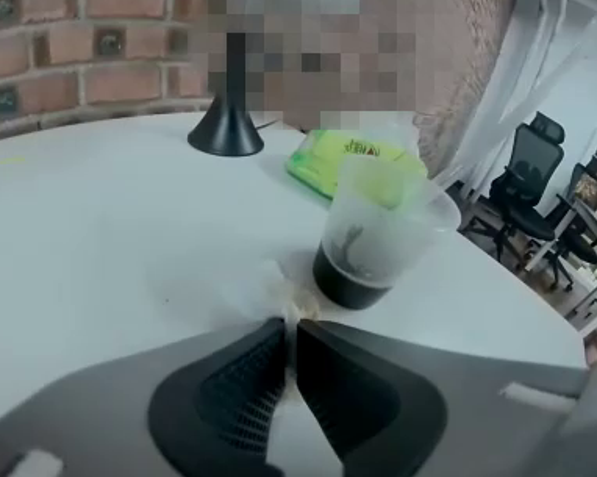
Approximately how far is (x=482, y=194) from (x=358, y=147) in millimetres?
2613

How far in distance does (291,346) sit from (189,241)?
0.313 feet

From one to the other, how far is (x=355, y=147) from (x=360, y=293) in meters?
0.159

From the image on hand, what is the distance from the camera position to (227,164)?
0.234m

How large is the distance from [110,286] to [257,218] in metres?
0.114

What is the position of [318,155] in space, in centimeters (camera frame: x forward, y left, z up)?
(23.7, -2.1, 8.7)

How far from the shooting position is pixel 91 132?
0.710 feet

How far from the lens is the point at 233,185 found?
0.210 meters

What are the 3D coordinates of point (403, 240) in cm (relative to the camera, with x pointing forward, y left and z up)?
(10.4, -4.8, -0.2)

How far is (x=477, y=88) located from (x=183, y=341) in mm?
2474

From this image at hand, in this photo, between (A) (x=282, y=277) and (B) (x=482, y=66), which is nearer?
(A) (x=282, y=277)

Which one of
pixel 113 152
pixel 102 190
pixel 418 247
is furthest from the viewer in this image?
pixel 113 152

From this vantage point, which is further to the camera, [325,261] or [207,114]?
[207,114]

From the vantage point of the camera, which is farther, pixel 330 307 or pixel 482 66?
pixel 482 66

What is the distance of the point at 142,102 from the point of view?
0.907ft

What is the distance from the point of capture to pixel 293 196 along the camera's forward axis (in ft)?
0.726

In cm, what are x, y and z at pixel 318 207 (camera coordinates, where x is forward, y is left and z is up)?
(21.8, -1.8, 2.9)

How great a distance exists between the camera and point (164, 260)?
5.35 inches

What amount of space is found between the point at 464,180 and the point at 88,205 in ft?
9.350

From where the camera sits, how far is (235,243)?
0.162m

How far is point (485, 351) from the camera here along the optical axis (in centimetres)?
14.3

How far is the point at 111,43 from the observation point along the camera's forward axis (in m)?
0.190

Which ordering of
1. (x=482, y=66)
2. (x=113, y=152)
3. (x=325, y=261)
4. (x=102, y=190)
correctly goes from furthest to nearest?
(x=482, y=66) → (x=113, y=152) → (x=102, y=190) → (x=325, y=261)
